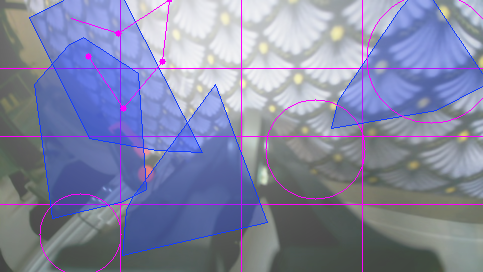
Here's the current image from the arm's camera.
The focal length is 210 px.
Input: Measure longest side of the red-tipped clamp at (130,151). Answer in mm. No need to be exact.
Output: 89
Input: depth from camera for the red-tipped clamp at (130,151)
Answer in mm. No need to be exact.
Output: 271
